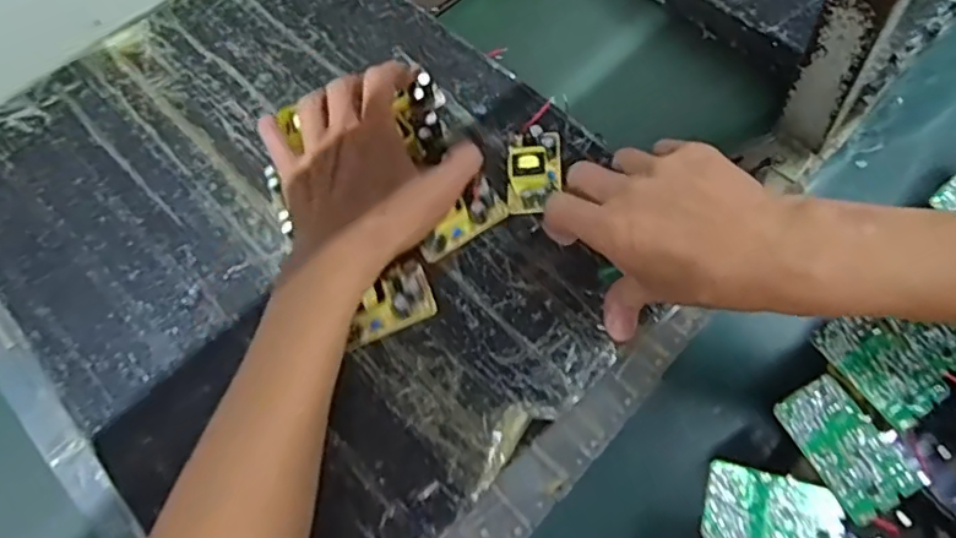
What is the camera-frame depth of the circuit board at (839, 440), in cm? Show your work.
Edges: (806, 384), (896, 506)
Actual size parallel to the image plane: about 7.7 cm
Apparent size = sqrt((896 - 806)^2 + (506 - 384)^2) = 152 px
Focal length: about 690 px
Depth = focal length * actual size / apparent size = 690 * 7.7 / 152 = 35.0 cm
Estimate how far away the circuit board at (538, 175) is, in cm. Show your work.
Edges: (535, 124), (534, 214)
Actual size parallel to the image plane: about 6.3 cm
Apparent size = sqrt((535 - 534)^2 + (214 - 124)^2) = 90 px
Depth = focal length * actual size / apparent size = 690 * 6.3 / 90 = 48.3 cm
